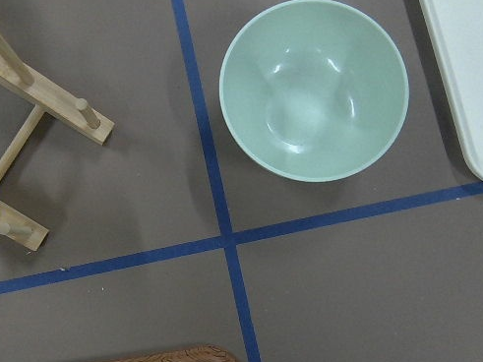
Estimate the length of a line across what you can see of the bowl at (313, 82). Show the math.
Real size ~ 13.3 cm
Edge pixels: (219, 90), (407, 90)
Apparent size = 407 - 219 = 188 px
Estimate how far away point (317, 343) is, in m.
0.367
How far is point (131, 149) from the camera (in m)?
0.381
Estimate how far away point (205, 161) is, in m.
0.379
